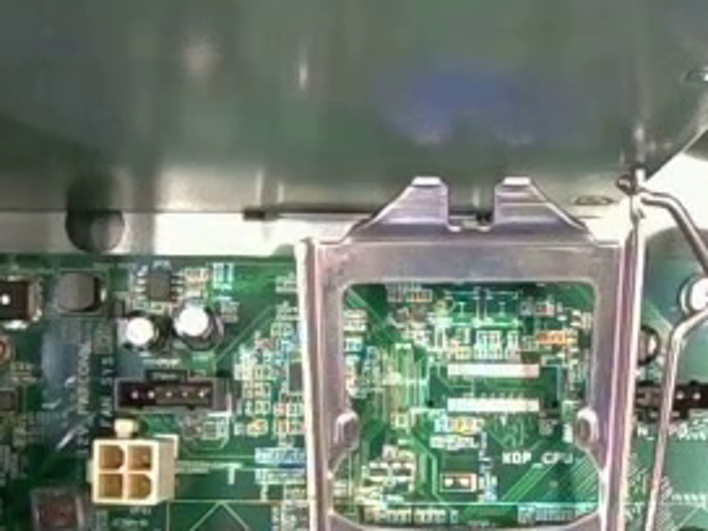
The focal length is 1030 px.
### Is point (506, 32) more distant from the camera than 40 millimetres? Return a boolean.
True

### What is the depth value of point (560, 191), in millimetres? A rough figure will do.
158

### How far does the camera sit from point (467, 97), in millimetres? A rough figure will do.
113

